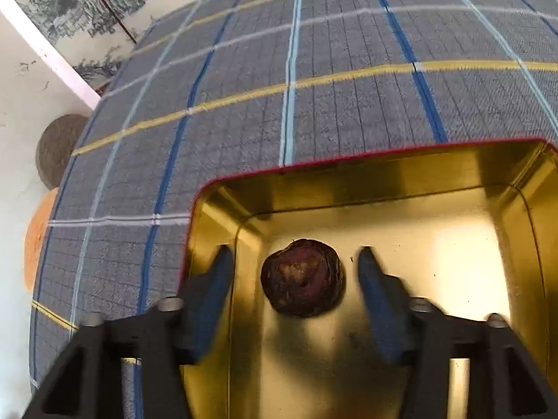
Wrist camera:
Question: Which of the grey checked cloth or the gold tin tray is the shorter distance from the camera?
Answer: The gold tin tray.

Question: Quick check: the dark purple-brown round fruit wider than 19 millimetres?
Answer: Yes.

Question: Checking: how far is the dark purple-brown round fruit near (x=303, y=278) from the gold tin tray near (x=386, y=172)? Answer in millimeters.
Answer: 58 millimetres.

